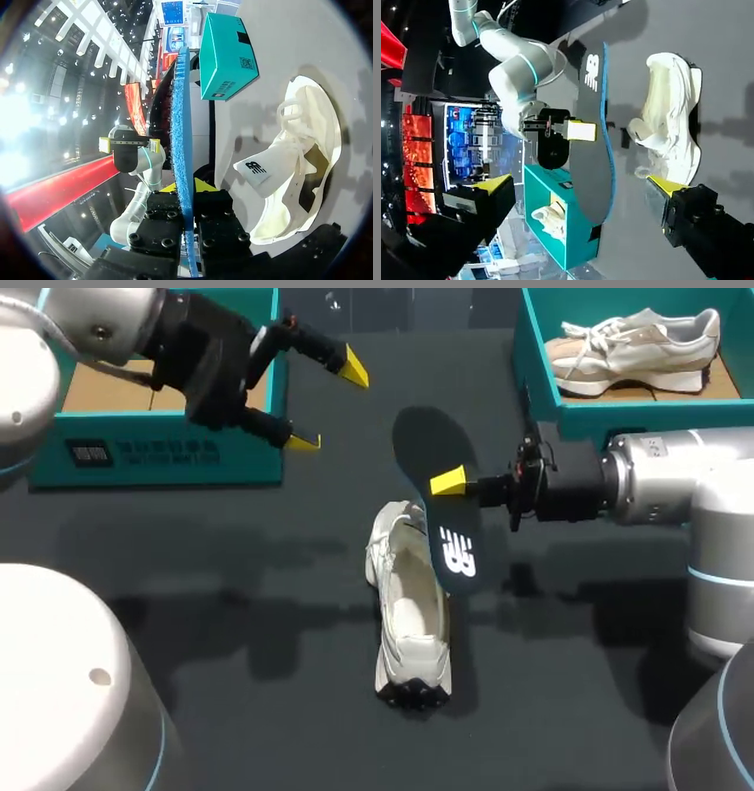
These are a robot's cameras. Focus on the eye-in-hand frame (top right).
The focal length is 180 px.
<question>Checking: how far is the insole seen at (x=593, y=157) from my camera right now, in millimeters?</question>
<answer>234</answer>
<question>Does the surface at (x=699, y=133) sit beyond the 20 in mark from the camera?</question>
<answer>No</answer>
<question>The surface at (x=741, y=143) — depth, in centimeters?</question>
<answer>21.6</answer>
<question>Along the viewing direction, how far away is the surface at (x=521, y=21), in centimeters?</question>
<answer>207.4</answer>
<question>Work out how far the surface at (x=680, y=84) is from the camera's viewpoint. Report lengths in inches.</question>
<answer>9.7</answer>
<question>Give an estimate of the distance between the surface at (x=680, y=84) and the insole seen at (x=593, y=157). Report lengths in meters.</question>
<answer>0.188</answer>
